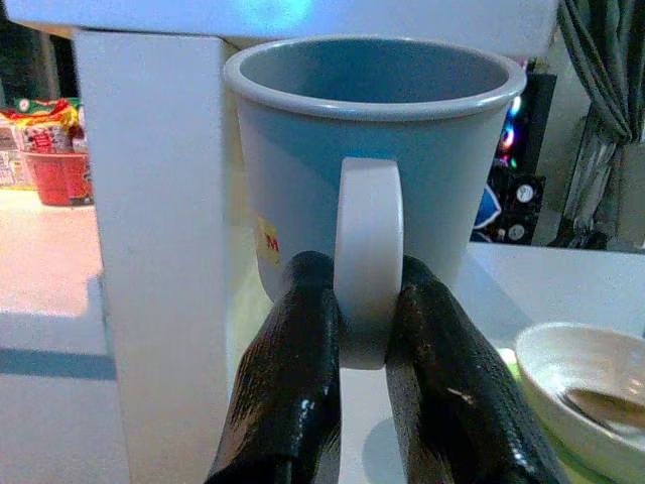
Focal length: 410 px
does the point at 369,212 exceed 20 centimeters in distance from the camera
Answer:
no
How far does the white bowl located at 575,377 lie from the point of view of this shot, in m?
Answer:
approximately 0.344 meters
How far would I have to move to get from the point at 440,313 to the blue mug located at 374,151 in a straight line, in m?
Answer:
approximately 0.039 meters
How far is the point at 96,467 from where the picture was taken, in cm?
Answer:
approximately 36.1 centimeters
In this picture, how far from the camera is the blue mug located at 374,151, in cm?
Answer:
approximately 9.0 centimeters
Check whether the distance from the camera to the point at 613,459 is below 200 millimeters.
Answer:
no
